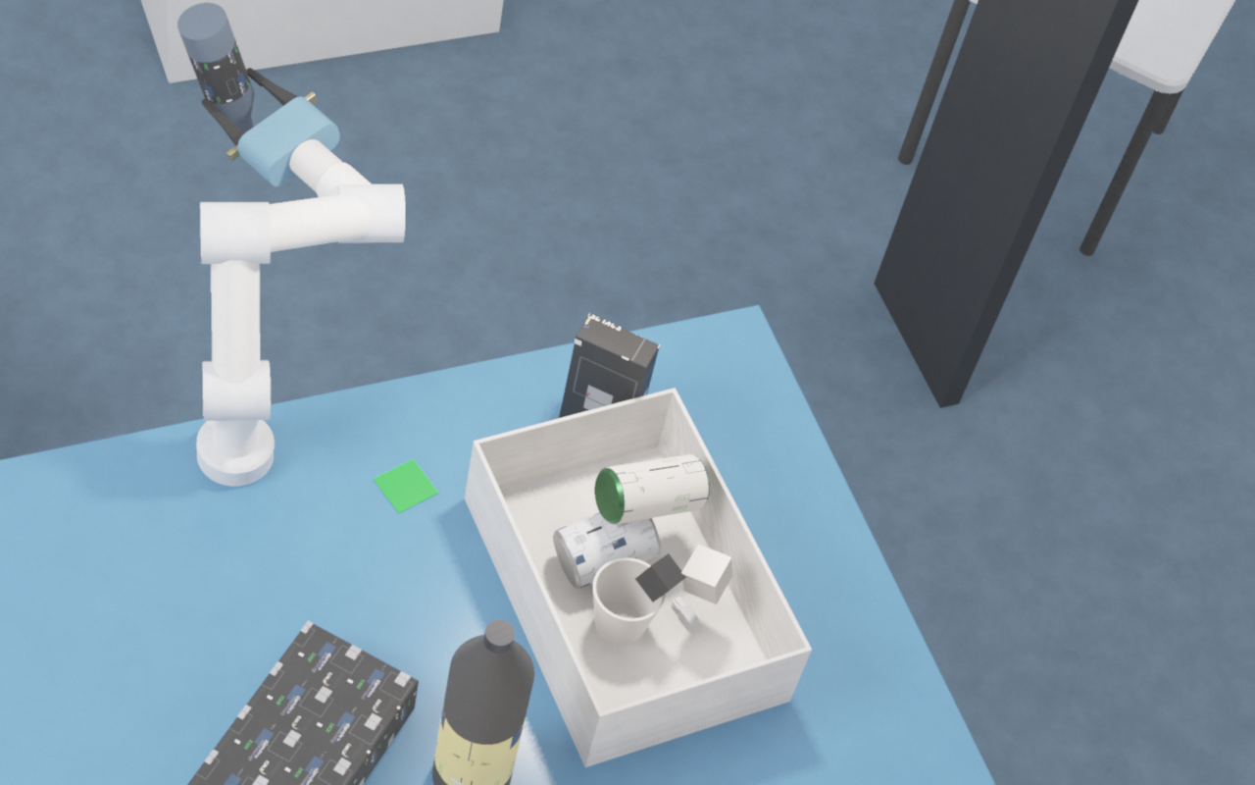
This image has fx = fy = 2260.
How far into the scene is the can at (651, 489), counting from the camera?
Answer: 8.5 feet.
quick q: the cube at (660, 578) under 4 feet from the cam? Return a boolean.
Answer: False
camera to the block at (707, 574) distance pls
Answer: 8.4 feet.
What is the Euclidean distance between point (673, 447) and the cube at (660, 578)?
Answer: 0.8 feet.
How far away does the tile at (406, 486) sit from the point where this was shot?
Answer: 8.9 feet.
